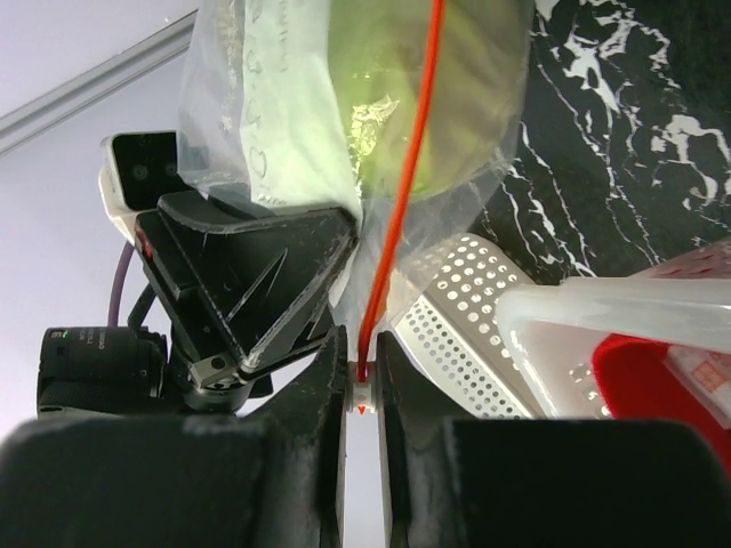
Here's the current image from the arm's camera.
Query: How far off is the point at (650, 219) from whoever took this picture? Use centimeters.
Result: ~22.4 centimeters
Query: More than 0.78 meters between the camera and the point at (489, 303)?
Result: no
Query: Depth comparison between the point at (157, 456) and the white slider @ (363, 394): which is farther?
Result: the white slider @ (363, 394)
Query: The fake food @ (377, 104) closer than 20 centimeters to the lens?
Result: yes
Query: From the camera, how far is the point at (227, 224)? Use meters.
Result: ~0.196 meters
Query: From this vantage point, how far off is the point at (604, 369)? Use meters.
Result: ~0.134 meters
